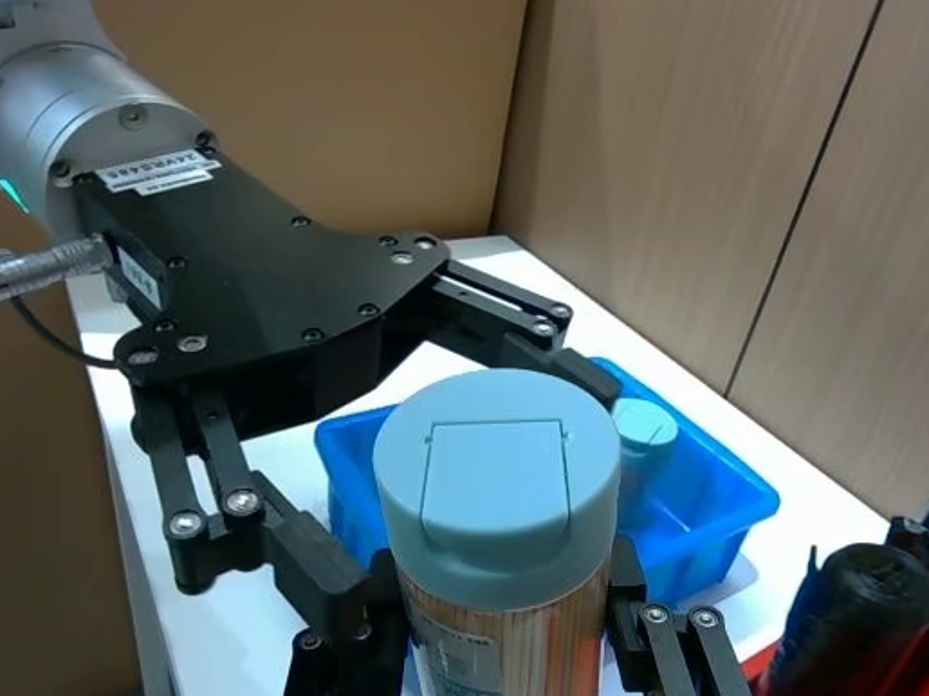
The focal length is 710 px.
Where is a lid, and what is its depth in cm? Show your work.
Pixel: (496, 462)
Edges: (496, 370), (496, 608)
Span in the image = 608 - 370 = 238 px
Real span ≈ 4.6 cm
Depth = focal length · real span / span in the image = 710 · 4.6 / 238 = 13.7 cm
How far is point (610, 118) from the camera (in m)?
0.720
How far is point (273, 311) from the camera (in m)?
0.165
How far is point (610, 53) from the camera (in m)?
0.703
